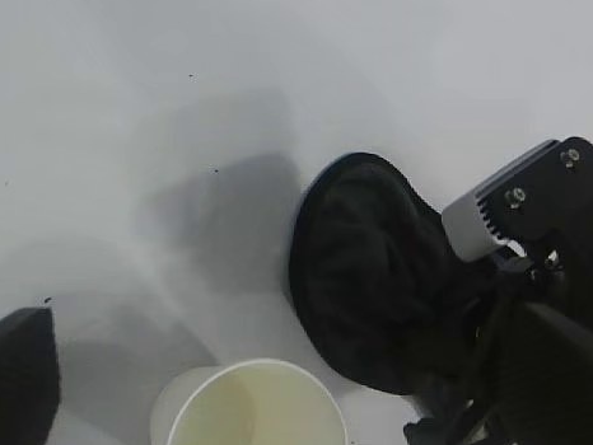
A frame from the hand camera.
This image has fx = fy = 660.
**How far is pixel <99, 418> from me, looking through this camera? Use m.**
Looks like 0.295m.

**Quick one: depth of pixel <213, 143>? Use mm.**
That's 333mm.

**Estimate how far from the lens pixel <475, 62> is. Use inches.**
16.0in.

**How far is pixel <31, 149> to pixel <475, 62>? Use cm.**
I get 26.5cm.

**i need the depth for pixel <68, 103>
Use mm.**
I'd say 306mm.

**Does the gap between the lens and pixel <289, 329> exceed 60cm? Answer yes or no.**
No.

